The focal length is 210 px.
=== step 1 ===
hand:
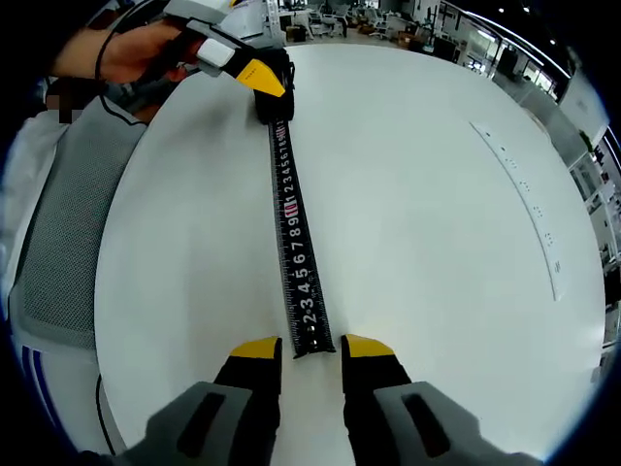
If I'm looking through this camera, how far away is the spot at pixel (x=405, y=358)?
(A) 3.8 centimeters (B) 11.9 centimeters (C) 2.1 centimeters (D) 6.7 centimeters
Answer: (B)
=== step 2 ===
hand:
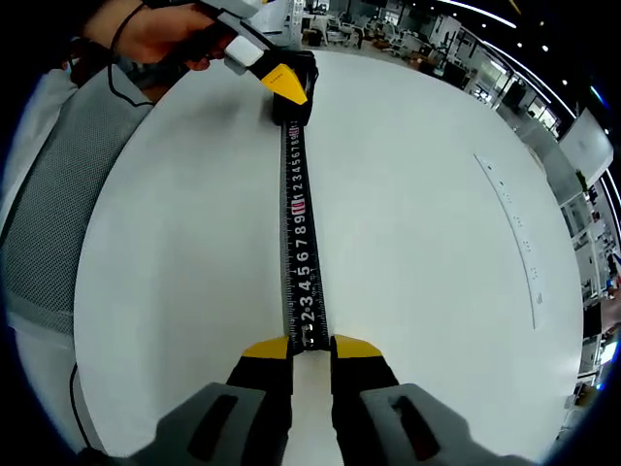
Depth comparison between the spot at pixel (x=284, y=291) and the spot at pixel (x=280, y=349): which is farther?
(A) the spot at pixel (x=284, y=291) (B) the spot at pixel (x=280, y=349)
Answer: (A)
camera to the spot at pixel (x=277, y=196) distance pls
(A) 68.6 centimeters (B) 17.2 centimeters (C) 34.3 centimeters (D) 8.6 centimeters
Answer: (B)
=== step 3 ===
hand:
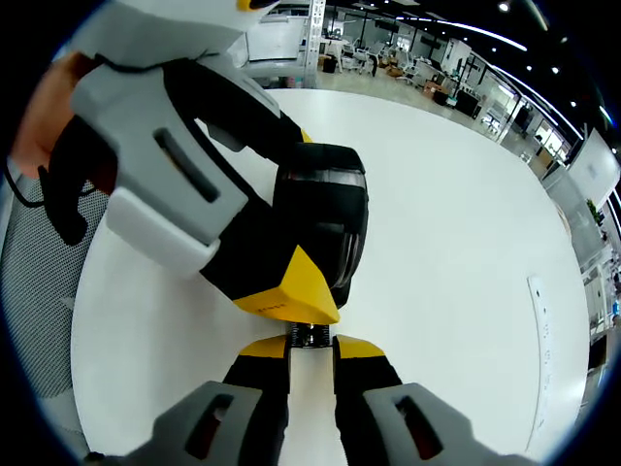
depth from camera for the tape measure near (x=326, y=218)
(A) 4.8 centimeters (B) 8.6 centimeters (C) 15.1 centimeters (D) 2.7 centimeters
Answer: (B)
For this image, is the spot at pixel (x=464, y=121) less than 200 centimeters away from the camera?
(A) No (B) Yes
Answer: (A)
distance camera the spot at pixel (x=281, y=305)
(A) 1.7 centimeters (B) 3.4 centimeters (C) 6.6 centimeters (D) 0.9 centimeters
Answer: (C)
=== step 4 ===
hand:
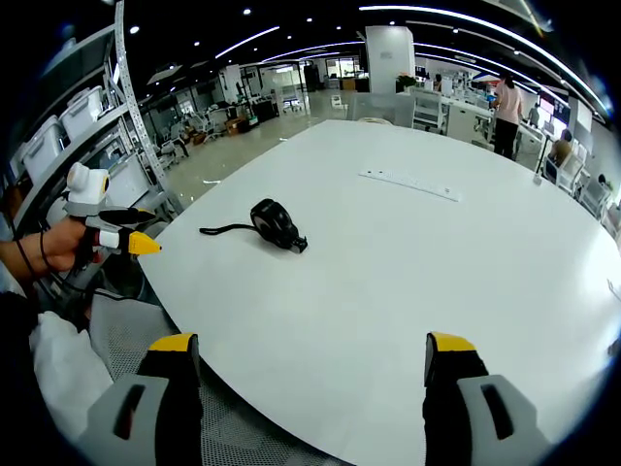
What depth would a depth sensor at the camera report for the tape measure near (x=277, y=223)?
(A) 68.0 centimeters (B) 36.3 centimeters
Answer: (B)
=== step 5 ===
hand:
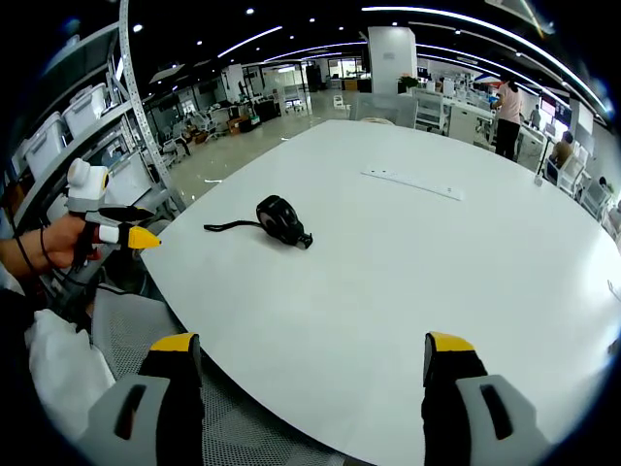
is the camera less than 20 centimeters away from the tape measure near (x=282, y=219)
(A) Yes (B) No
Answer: (B)
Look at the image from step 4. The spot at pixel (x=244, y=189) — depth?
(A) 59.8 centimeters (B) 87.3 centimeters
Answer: (A)
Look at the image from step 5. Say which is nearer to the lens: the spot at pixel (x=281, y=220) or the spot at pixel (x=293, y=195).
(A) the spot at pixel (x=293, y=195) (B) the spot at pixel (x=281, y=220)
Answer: (B)
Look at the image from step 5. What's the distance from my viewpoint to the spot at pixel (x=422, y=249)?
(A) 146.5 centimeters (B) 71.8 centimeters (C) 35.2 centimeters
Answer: (C)
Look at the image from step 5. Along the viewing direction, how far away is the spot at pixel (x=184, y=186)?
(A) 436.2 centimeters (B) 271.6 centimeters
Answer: (B)
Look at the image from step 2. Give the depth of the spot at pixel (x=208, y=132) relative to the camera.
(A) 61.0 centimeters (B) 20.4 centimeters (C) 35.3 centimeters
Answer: (B)
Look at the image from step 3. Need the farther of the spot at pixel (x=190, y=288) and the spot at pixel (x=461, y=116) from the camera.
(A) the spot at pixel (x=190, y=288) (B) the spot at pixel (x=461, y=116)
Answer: (B)
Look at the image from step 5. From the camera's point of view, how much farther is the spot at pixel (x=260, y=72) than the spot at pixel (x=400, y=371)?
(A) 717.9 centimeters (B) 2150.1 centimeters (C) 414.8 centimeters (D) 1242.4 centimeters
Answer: (C)
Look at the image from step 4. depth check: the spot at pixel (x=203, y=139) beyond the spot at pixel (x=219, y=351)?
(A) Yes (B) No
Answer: (A)
